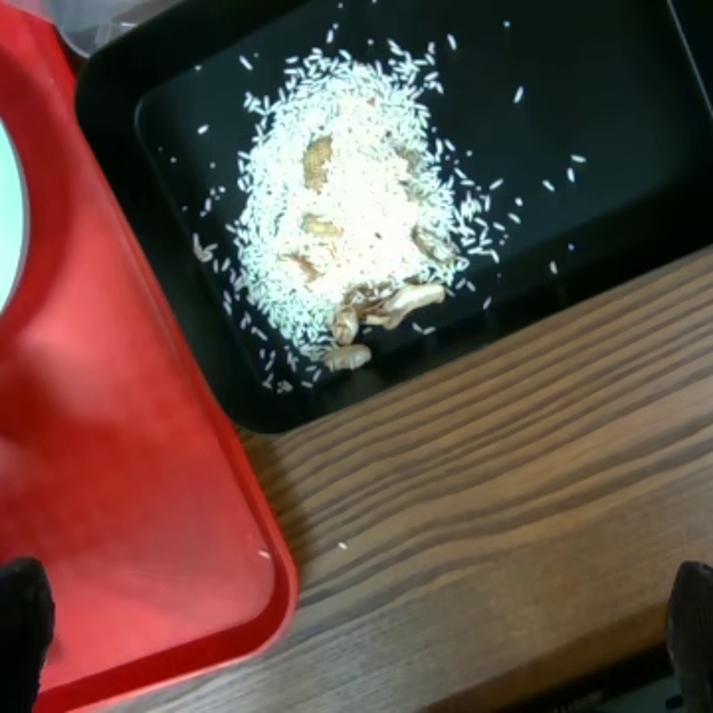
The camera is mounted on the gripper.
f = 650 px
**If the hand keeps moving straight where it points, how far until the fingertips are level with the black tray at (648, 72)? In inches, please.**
10 inches.

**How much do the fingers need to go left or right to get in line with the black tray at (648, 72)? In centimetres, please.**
Right by 13 centimetres.

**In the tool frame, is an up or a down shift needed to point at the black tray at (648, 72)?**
Up.

